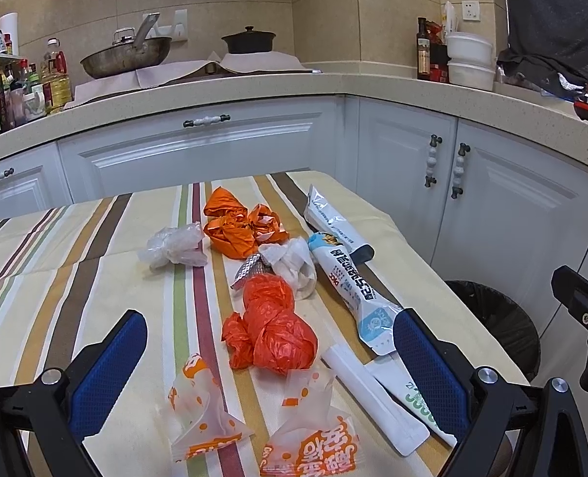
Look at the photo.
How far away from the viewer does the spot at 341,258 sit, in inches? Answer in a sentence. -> The spot at 341,258 has a depth from the camera of 9.6in.
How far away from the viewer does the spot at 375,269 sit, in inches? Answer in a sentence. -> The spot at 375,269 has a depth from the camera of 11.3in.
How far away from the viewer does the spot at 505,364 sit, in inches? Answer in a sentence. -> The spot at 505,364 has a depth from the camera of 6.9in.
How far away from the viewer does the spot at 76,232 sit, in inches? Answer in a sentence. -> The spot at 76,232 has a depth from the camera of 14.0in.
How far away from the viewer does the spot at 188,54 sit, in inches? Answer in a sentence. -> The spot at 188,54 has a depth from the camera of 39.2in.
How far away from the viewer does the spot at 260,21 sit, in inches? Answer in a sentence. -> The spot at 260,21 has a depth from the camera of 41.2in.
